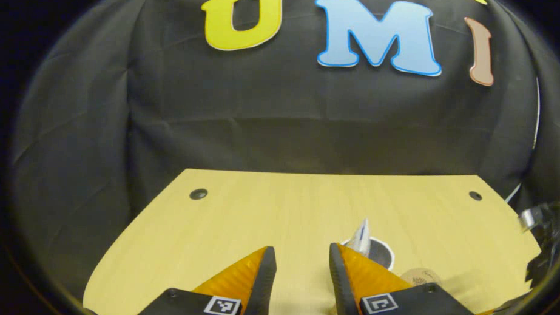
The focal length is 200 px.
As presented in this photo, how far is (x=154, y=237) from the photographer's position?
15.28 inches

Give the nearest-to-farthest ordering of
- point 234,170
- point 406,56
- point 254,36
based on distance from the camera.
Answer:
1. point 406,56
2. point 254,36
3. point 234,170

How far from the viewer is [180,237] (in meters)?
0.402

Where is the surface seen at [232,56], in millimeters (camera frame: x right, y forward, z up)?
(-184, 614, 420)

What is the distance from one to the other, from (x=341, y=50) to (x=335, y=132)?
0.325 meters

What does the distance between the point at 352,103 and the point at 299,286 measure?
1.971ft

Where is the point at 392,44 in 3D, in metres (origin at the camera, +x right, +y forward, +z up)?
(0.349, 0.446, 0.427)

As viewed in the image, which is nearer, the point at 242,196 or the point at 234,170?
the point at 242,196

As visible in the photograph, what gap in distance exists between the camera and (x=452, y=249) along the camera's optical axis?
0.865 feet

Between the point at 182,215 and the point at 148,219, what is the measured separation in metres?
0.117

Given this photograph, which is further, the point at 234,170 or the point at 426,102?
the point at 234,170

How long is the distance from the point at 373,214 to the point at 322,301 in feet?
0.964

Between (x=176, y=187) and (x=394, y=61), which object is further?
(x=176, y=187)

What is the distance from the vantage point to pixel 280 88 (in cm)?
62.7

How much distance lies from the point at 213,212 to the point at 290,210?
0.217 m

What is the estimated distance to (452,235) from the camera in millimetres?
302

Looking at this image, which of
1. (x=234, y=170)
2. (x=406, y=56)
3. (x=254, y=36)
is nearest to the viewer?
(x=406, y=56)

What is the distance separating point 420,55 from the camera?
42.8 cm

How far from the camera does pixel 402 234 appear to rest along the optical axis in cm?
35.7

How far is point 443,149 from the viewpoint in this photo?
549mm

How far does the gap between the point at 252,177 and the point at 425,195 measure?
595 mm

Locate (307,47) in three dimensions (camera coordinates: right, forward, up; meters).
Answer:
(0.080, 0.549, 0.421)

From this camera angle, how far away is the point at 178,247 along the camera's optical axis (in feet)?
1.211
